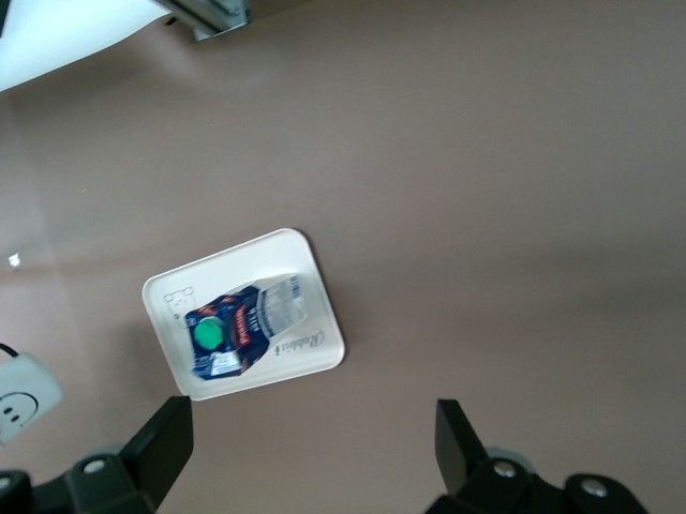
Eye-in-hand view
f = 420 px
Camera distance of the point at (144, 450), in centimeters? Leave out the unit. 11.5
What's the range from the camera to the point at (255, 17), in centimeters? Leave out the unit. 57.6
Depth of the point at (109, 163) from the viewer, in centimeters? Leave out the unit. 67.7
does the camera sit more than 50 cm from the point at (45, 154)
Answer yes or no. Yes.
